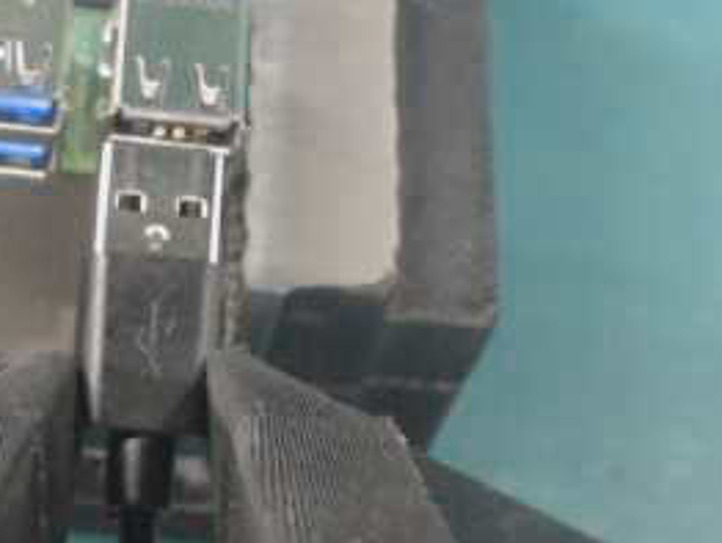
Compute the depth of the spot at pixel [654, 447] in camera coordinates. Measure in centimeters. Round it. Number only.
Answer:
25
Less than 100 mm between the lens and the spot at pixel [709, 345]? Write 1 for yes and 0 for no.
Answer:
0
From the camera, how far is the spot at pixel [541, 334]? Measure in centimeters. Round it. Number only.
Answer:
25
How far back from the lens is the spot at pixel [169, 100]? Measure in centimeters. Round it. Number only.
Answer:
17
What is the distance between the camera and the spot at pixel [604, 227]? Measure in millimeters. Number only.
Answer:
261
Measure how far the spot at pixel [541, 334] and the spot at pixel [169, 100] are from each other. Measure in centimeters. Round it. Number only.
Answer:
9
